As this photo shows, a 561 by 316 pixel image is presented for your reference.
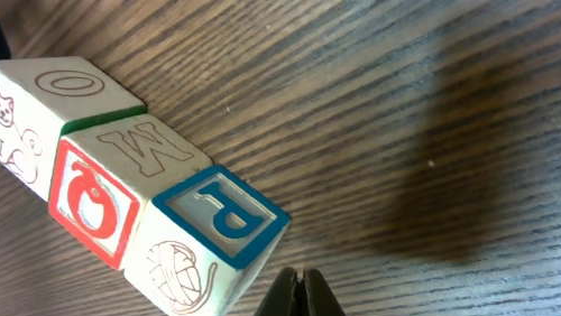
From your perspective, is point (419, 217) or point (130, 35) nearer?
point (419, 217)

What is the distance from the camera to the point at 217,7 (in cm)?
10.0

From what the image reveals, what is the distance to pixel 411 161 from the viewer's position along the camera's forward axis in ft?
0.293

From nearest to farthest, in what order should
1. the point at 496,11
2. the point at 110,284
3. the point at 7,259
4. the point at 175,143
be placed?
the point at 496,11 → the point at 175,143 → the point at 110,284 → the point at 7,259

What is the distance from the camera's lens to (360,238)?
0.335 feet

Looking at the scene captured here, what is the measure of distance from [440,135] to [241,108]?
0.178 ft

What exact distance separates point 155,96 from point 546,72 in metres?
0.106

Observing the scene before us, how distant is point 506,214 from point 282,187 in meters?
0.059

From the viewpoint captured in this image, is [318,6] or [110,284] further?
[110,284]

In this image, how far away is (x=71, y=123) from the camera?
0.099 metres

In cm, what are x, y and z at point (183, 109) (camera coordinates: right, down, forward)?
(-3.0, -1.5, 11.6)

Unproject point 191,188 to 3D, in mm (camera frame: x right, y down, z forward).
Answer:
(-24, 8, 101)

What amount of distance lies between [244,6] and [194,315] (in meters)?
0.082

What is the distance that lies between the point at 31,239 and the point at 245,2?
0.526 ft

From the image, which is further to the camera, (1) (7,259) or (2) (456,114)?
(1) (7,259)

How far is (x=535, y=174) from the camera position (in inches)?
3.07

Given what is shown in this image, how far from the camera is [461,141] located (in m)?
0.083

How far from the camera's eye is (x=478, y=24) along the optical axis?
0.244 ft

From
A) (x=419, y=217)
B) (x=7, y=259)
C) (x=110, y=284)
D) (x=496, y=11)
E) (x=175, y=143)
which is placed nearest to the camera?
(x=496, y=11)

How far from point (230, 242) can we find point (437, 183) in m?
0.053

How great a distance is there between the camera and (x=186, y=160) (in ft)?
0.362

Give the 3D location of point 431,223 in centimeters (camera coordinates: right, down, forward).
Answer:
(3.9, 1.7, 9.2)

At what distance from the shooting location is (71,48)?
12.9cm
